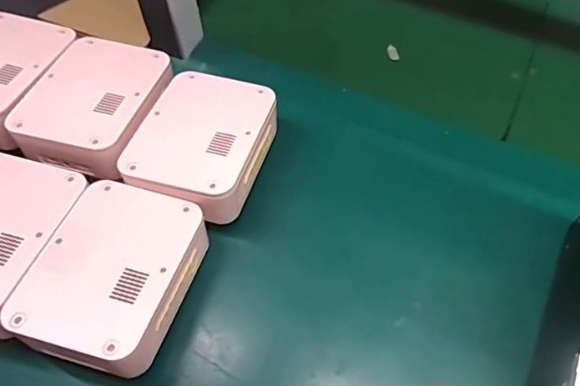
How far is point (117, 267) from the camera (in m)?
0.348
